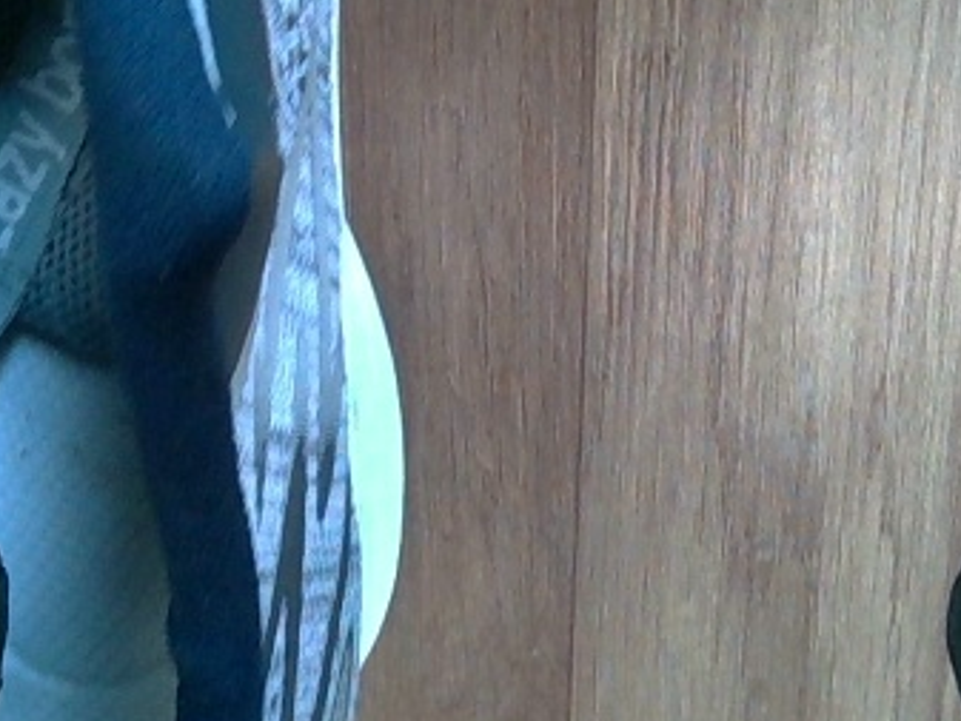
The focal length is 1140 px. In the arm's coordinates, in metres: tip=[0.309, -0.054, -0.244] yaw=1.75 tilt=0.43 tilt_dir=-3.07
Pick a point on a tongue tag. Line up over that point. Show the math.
Tongue tag: at (1, 218)
Where the gripper would land: (407, 421)
Offset right in the picture ≈ -0.053 m
Offset up in the picture ≈ 0.031 m
Picture right, in the arm's axes = (cos(yaw), sin(yaw)) = (cos(1.75), sin(1.75)) = (-0.178, 0.984)
Picture up, in the arm's axes = (-sin(yaw), cos(yaw)) = (-0.984, -0.178)
Move = offset right × picture right + offset up × picture up = -0.053 × (-0.178, 0.984) + 0.031 × (-0.984, -0.178) = (-0.021, -0.058) m
Goal = tip + move = (0.309, -0.054) + (-0.021, -0.058) = (0.288, -0.112) m
Length of the move = √((-0.021)² + (-0.058)²) = 0.062 m
Already lined up (within 0.02 m)? 0.062 ≥ 0.02, so no
